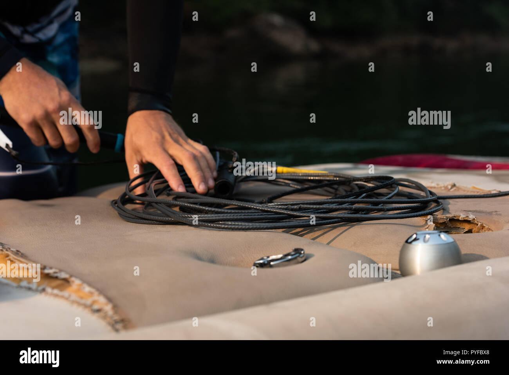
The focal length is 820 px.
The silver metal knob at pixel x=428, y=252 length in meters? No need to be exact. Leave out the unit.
0.07
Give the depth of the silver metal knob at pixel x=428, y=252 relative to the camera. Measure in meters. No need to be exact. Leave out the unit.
0.98
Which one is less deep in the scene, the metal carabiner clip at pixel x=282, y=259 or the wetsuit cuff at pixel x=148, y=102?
metal carabiner clip
